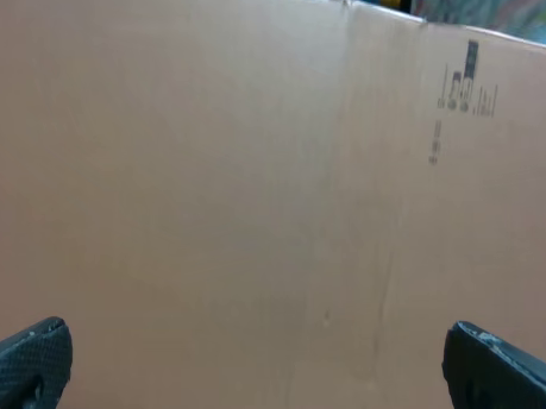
Point <179, 6> or point <494, 171>: which one is farther away from the camera? Format: JSON

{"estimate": "point <494, 171>"}

How far is point <494, 171> to point <179, 6> in m? Format: JSON

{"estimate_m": 0.602}

What's the range from the camera to point <70, 124> in m? Format: JSON

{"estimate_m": 0.585}

How far from the camera would you say point <427, 35> is in m? Format: JSON

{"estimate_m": 0.655}

